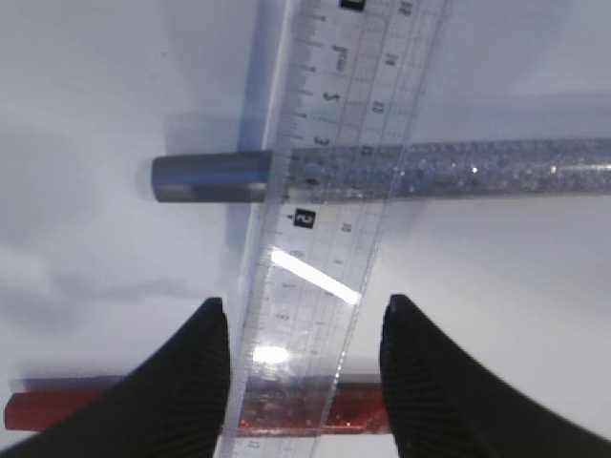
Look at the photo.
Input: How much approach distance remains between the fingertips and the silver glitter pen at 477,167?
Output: 0.006 m
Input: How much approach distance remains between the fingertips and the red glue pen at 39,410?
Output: 0.013 m
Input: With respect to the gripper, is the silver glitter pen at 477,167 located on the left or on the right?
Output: right
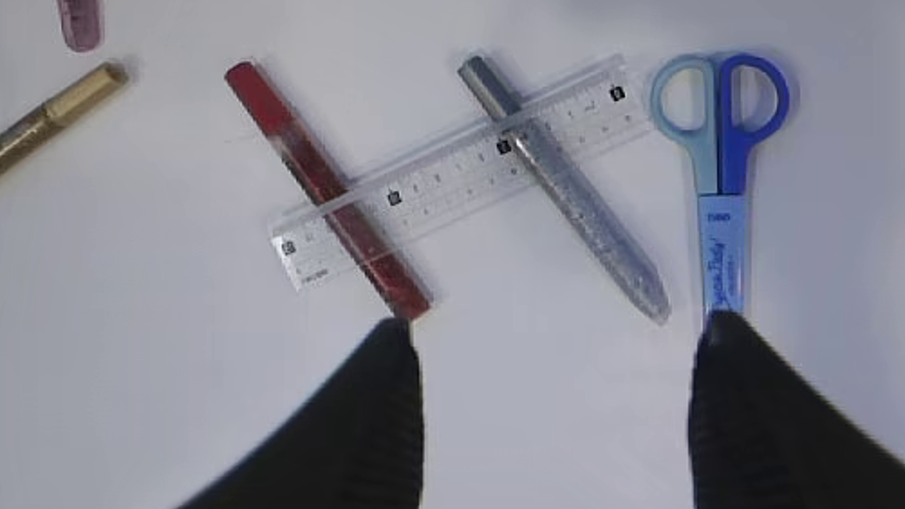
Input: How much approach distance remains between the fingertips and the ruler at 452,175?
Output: 0.222 m
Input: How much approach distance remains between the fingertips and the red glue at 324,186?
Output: 0.233 m
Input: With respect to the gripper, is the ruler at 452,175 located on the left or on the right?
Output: left
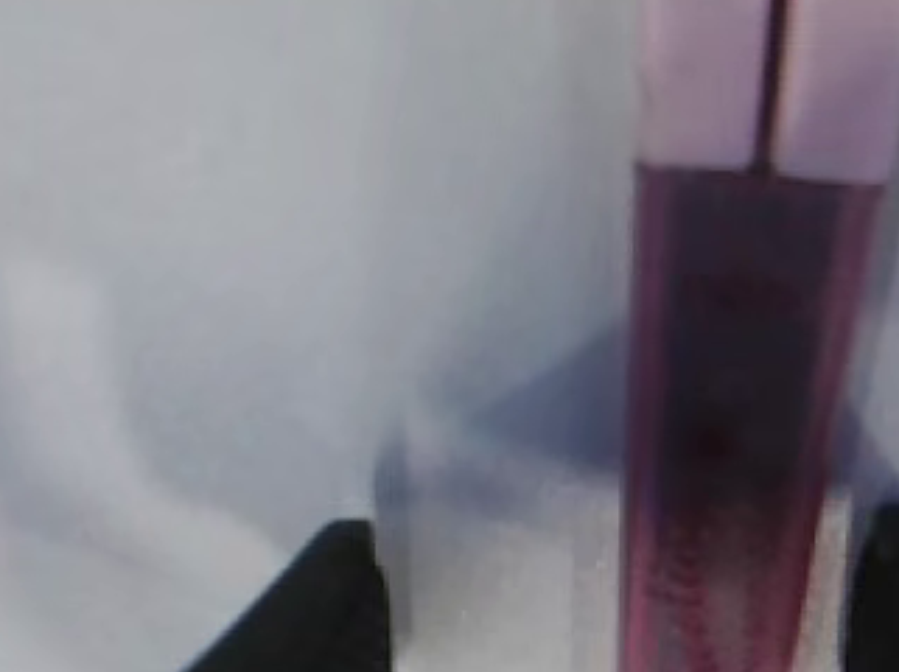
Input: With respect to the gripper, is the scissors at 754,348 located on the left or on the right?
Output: right
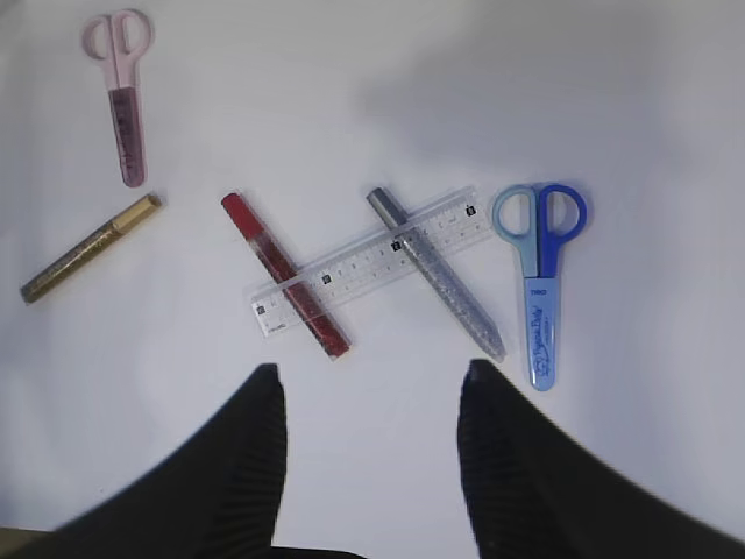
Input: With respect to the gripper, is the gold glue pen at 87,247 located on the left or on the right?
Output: left
